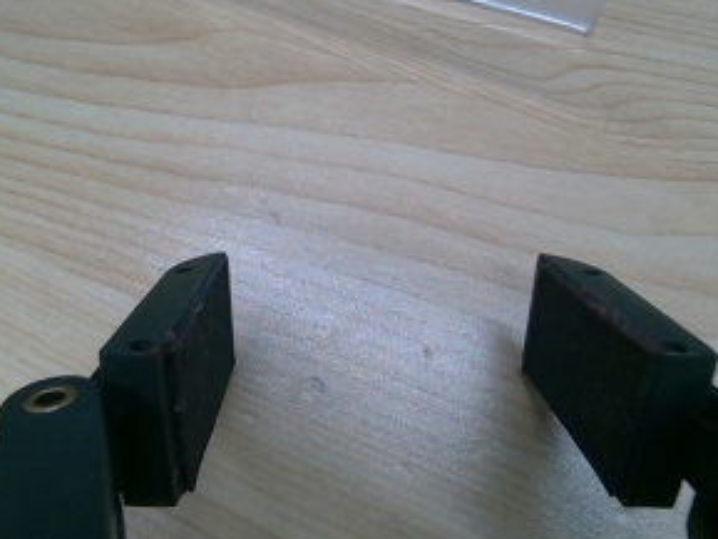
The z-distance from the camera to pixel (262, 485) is 9 centimeters.
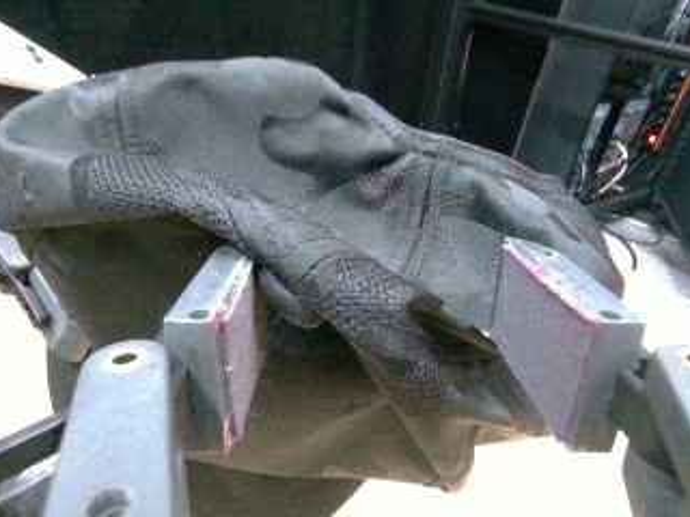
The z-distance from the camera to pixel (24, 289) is 21 centimeters.
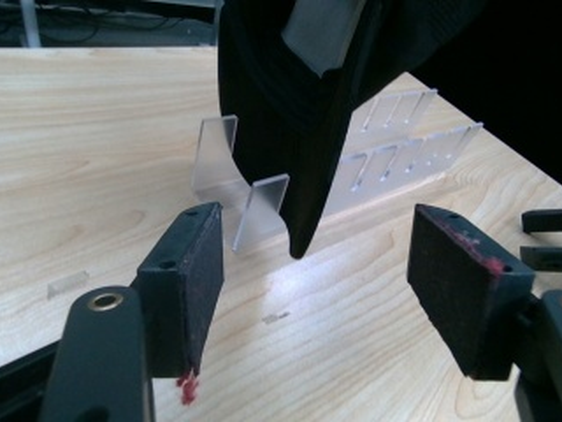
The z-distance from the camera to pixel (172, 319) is 7 centimeters.
